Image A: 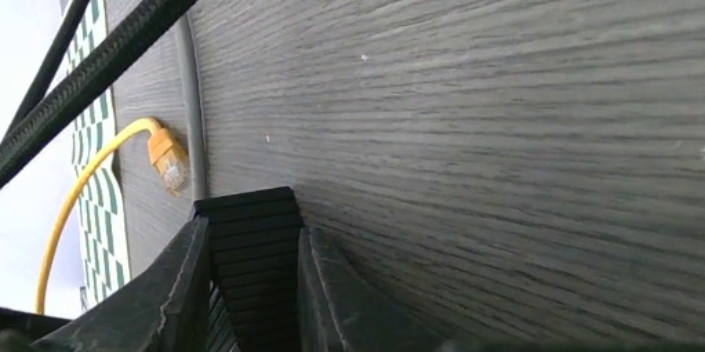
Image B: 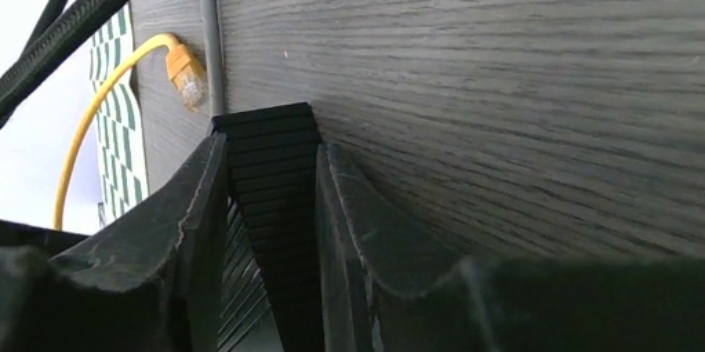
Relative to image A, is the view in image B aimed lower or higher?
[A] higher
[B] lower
B
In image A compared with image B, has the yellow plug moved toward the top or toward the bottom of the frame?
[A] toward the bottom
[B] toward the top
A
